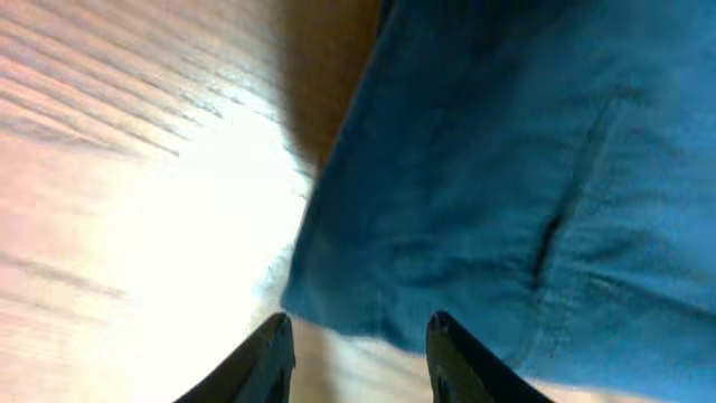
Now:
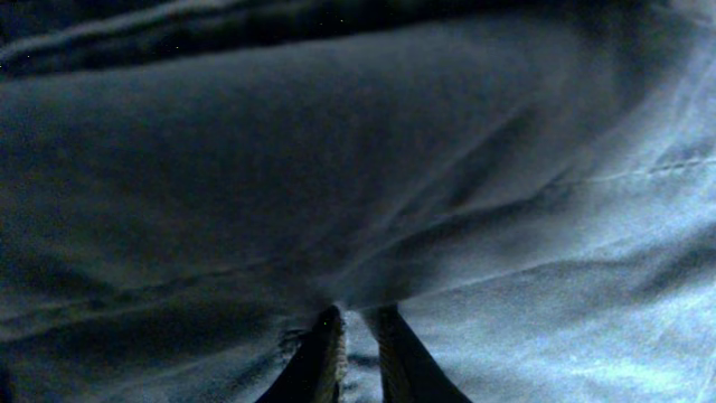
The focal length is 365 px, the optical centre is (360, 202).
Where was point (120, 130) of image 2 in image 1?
out of view
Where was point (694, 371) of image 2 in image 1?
out of view
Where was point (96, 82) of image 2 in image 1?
out of view
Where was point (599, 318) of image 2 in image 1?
out of view
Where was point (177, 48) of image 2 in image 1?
out of view
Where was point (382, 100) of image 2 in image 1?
out of view
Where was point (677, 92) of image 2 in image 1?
out of view
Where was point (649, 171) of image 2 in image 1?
out of view
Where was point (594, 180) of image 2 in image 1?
out of view
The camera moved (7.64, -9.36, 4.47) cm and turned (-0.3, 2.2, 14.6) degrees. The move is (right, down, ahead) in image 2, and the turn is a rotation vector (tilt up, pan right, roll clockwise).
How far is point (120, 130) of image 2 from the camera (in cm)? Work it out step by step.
Match in image 1: out of view, so can't triangulate
Depth by eye: about 7.8 cm
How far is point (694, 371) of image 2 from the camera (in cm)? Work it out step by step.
Match in image 1: out of view, so can't triangulate
Depth by eye: about 15.2 cm
